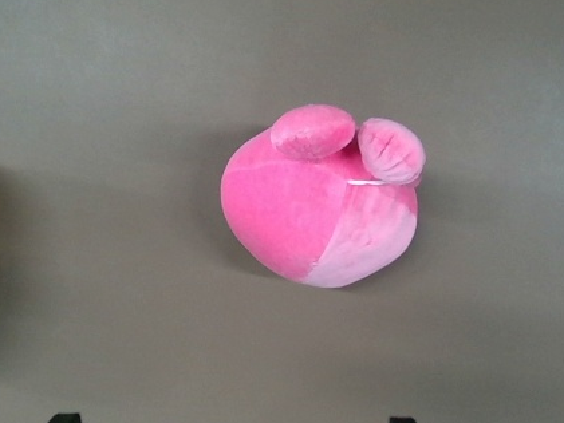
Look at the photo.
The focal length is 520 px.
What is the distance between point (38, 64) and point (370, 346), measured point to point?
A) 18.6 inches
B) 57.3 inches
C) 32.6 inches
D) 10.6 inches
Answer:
A) 18.6 inches
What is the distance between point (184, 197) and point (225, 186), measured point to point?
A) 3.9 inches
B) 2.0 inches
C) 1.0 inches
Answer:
A) 3.9 inches
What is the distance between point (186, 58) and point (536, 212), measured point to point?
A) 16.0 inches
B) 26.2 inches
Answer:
A) 16.0 inches
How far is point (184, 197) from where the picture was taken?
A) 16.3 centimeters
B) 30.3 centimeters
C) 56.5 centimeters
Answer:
C) 56.5 centimeters
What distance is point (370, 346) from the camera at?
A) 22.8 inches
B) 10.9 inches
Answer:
A) 22.8 inches
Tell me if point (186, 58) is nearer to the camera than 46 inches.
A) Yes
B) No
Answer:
A) Yes
